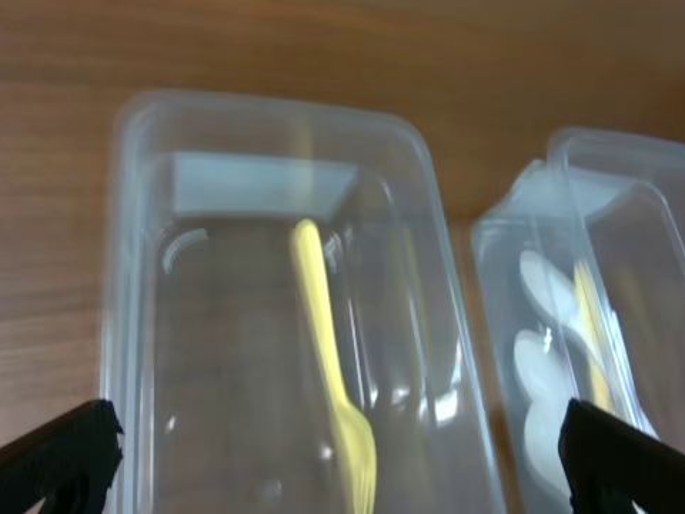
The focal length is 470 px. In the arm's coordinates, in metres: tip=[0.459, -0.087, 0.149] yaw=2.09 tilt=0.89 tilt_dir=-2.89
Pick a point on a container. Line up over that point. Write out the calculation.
Container: pixel (612, 227)
Going straight down, the gripper lands at: (242, 436)
Offset right in the image: about 0.289 m
Offset up in the image: about 0.164 m
Image right, in the arm's axes = (cos(yaw), sin(yaw)) = (cos(2.09), sin(2.09)) = (-0.496, 0.868)
Image up, in the arm's axes = (-sin(yaw), cos(yaw)) = (-0.868, -0.496)
Move = offset right * image right + offset up * image up = 0.289 * (-0.496, 0.868) + 0.164 * (-0.868, -0.496) = (-0.286, 0.170) m
Target = tip + move = (0.459, -0.087) + (-0.286, 0.170) = (0.173, 0.083) m
Distance to move = sqrt((-0.286)^2 + 0.170^2) = 0.333 m
Lined up already (within 0.02 m)? 0.333 >= 0.02, so no
